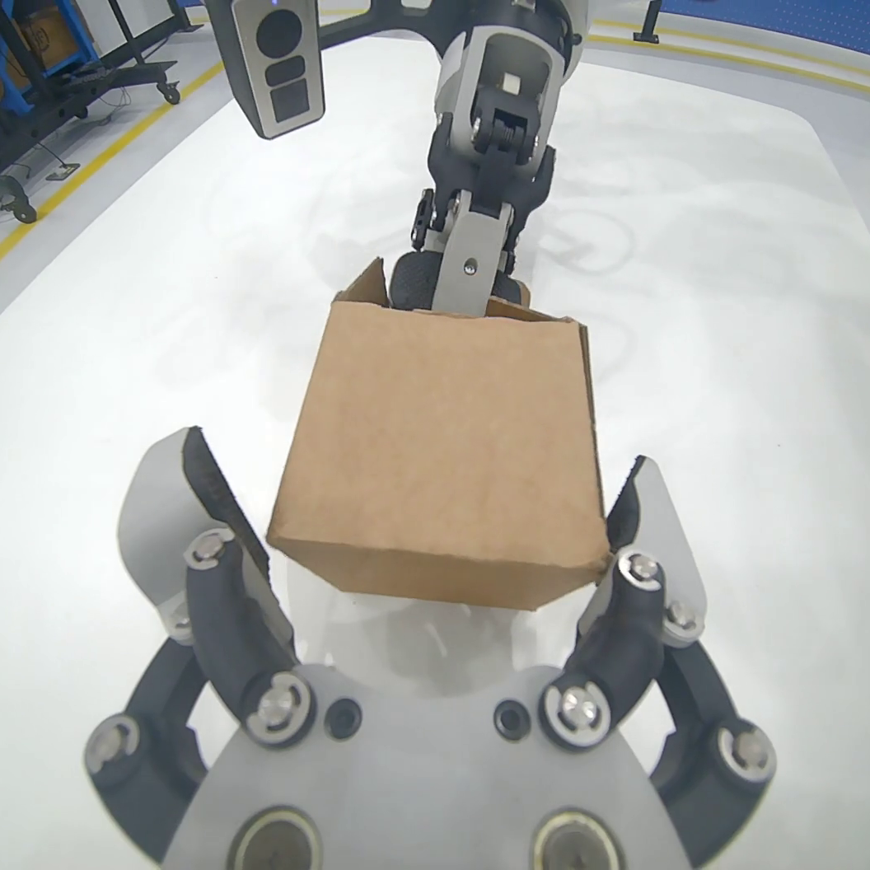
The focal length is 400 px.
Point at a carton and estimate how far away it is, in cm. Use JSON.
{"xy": [439, 460], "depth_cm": 10.0}
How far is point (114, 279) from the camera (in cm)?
25.2
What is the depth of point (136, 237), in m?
0.27
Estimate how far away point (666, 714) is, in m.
0.14
